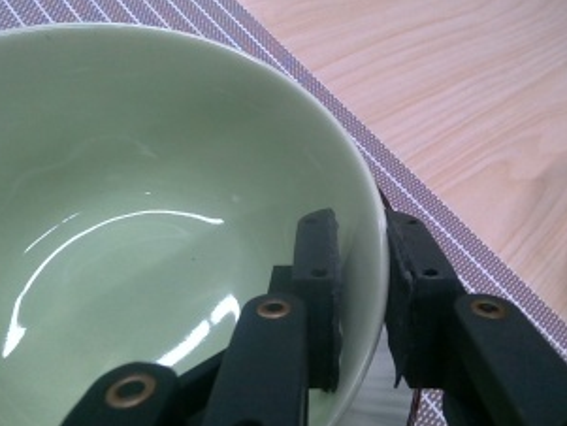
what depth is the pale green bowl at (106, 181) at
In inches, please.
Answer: 5.4 in.
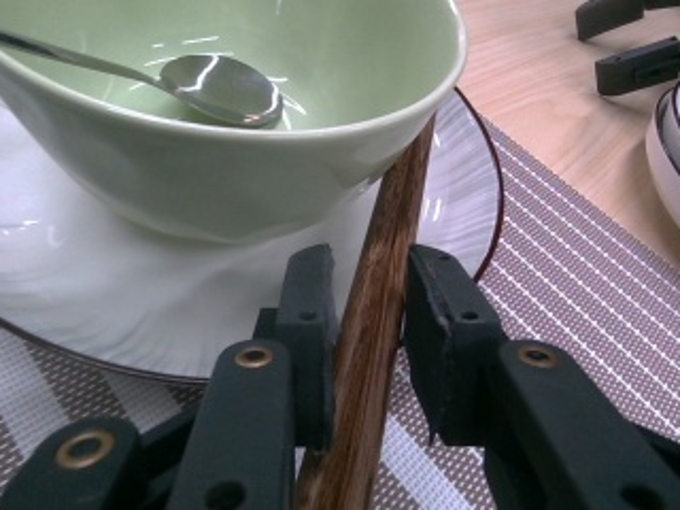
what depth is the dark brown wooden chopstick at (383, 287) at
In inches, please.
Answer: 3.7 in.
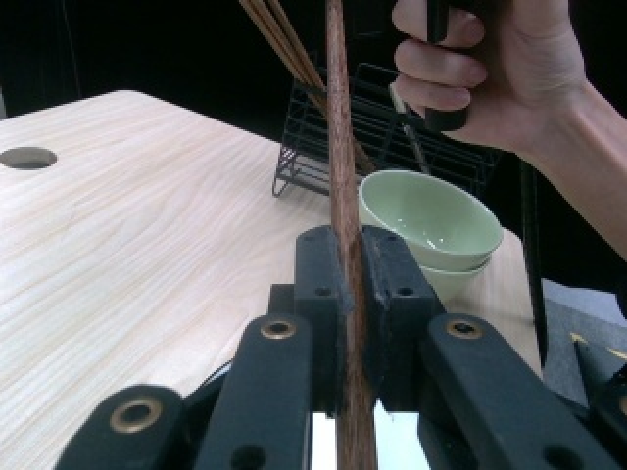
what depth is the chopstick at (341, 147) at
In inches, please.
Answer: 4.9 in.
